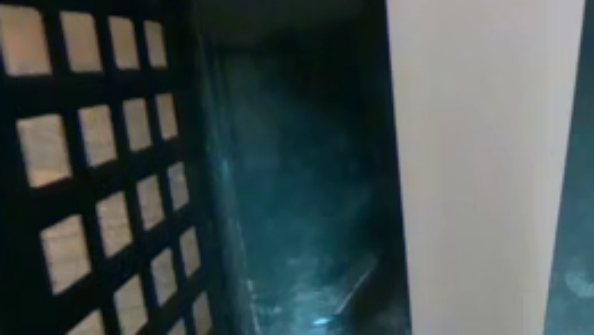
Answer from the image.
Operator: Depth to the spot at pixel column 17, row 272, please. Report lengths in meters. A rough figure will do. Just the number.
Robot: 0.09
Operator: What's the camera depth reading for the spot at pixel column 301, row 290? Report lengths in meters. A rough figure will do. Just the number.
Robot: 0.16
Operator: Is the spot at pixel column 48, row 329 nearer the camera than the spot at pixel column 183, row 320 is? Answer yes or no.
Robot: yes
Operator: Where along the depth axis is the spot at pixel column 235, row 206, counting from the camera? Report lengths in meters. A rough figure will do. Just the number.
Robot: 0.16
Operator: What is the depth value of the spot at pixel column 149, row 1? Report lengths in meters. A rough figure will do. Just the number.
Robot: 0.13
Operator: What's the camera's distance to the spot at pixel column 292, row 121? Report lengths in meters. A rough figure will do. Just the number.
Robot: 0.15
